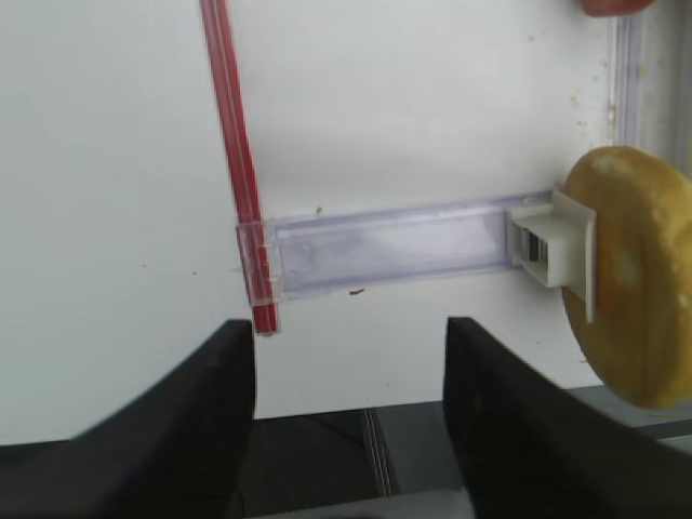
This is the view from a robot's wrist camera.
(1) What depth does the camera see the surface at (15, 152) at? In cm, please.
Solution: The depth of the surface at (15, 152) is 22.6 cm.
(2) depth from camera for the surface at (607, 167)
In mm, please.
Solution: The camera is separated from the surface at (607, 167) by 184 mm.
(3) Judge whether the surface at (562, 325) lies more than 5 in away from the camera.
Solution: Yes.
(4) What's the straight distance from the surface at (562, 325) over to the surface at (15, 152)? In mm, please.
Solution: From the surface at (562, 325) to the surface at (15, 152) it is 260 mm.
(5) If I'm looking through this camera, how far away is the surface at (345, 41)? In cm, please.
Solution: Seen from the camera, the surface at (345, 41) lies at a depth of 21.7 cm.
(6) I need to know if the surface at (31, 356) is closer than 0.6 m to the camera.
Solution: Yes.
